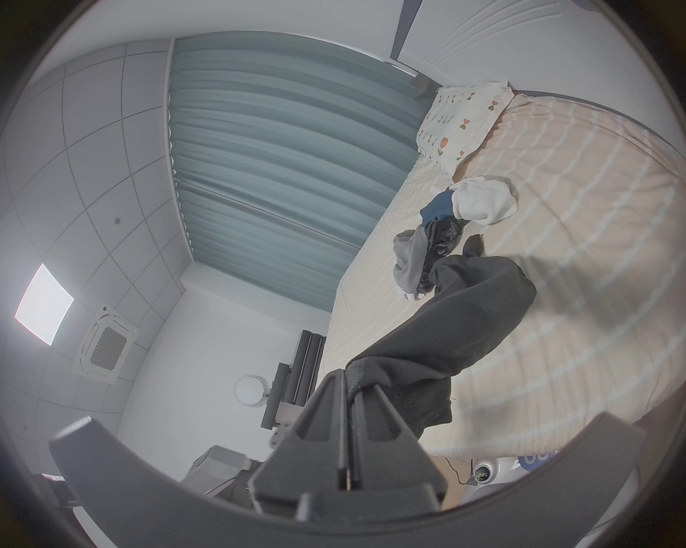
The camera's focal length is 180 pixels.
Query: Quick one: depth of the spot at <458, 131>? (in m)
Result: approx. 0.5 m
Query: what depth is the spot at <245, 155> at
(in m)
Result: approx. 1.5 m
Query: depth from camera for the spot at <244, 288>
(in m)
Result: approx. 3.0 m
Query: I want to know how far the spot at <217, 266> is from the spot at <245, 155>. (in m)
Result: approx. 2.2 m
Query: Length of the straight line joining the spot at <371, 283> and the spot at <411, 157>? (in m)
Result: approx. 1.1 m
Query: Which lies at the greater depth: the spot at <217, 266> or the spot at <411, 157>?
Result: the spot at <217, 266>
